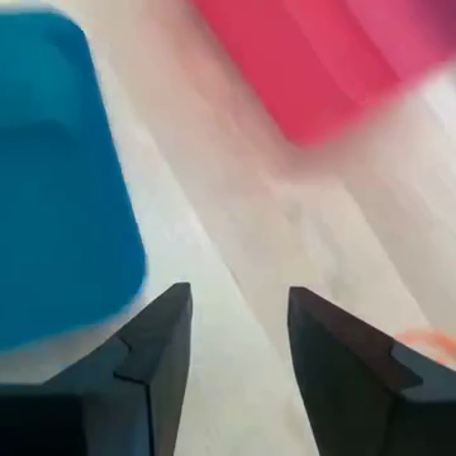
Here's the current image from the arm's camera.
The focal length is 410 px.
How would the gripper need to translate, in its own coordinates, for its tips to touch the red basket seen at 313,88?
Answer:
Right 4.4 cm / up 5.0 cm / forward 12.3 cm
